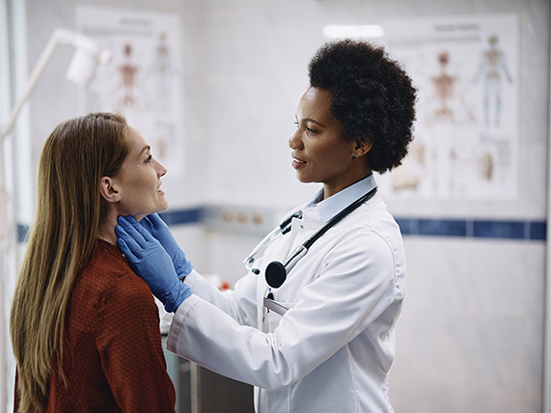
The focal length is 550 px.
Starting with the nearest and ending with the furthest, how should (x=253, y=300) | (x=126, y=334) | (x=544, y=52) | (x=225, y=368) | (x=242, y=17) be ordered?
(x=126, y=334) → (x=225, y=368) → (x=253, y=300) → (x=544, y=52) → (x=242, y=17)

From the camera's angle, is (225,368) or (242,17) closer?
(225,368)

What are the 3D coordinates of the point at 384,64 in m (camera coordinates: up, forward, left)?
(0.36, 1.37, -0.27)

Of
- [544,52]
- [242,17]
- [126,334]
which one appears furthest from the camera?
[242,17]

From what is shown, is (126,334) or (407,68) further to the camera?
(407,68)

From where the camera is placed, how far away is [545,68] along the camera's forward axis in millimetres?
2567

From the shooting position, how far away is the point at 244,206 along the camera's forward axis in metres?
3.24

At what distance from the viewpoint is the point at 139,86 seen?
9.67 feet

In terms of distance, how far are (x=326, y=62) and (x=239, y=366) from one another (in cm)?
78

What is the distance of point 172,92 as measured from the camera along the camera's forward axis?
312cm

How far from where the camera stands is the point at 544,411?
2.68 m

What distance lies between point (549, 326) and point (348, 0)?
190 cm

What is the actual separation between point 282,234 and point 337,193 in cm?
21

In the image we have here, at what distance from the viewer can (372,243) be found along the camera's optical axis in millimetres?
1251

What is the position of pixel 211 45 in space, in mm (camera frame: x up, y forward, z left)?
(960, 3268, 381)

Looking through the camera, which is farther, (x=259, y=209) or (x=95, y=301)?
(x=259, y=209)

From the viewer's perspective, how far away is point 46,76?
2543 mm

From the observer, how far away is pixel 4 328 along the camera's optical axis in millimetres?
2118

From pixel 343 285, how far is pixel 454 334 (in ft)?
6.03

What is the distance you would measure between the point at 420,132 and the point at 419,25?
1.74 ft

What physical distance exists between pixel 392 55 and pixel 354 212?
1.49 m

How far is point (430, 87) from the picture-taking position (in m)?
2.73

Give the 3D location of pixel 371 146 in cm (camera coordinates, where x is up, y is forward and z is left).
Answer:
(15, 138, -24)
